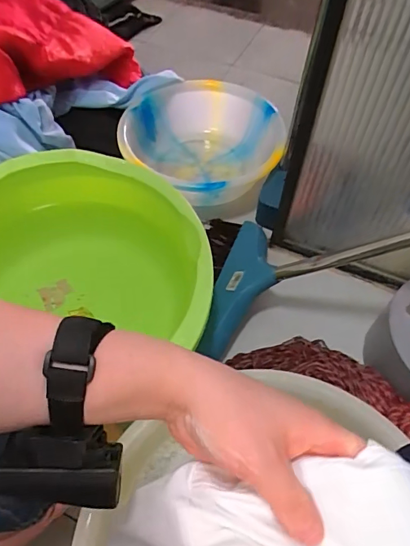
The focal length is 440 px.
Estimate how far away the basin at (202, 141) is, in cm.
104.2
